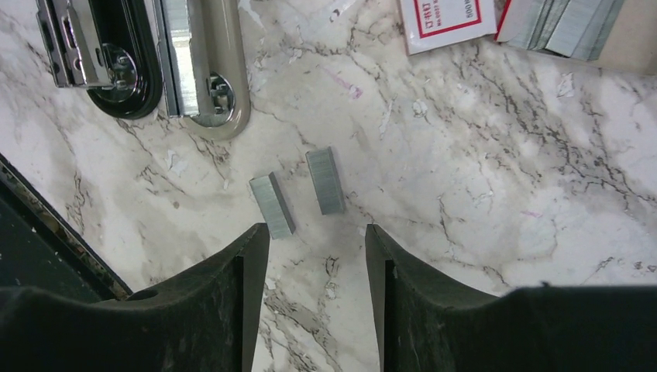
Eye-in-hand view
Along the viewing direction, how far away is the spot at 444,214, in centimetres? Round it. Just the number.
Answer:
18
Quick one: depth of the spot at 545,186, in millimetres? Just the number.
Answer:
173
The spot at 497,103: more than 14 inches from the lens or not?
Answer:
No
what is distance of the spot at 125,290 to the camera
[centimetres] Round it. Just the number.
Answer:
22
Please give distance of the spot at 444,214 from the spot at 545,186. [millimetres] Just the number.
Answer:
53
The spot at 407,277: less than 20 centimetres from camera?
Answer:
Yes
